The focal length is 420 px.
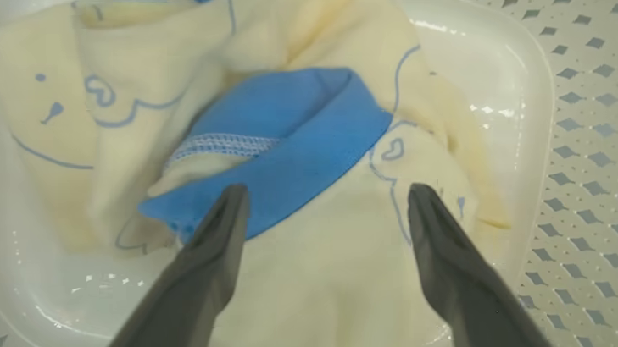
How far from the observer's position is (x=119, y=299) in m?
0.21

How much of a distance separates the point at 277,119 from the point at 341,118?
0.072 ft

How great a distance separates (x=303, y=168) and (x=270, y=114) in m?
0.02

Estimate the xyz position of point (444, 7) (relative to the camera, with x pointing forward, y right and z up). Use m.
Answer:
(0.170, 0.058, 0.071)

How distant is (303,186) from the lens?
0.14 metres

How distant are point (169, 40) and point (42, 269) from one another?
139 mm

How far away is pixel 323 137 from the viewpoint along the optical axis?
139 millimetres

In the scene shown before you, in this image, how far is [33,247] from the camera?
0.21 m

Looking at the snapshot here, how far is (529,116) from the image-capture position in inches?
6.69

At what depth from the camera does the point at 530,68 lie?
0.16m

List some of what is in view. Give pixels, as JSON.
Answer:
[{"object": "clothes", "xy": [313, 24]}]

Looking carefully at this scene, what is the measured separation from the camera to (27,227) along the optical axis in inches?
8.09

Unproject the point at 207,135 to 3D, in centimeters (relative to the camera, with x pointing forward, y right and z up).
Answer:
(14.5, -3.5, 1.3)

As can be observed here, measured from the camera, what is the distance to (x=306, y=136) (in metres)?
0.14
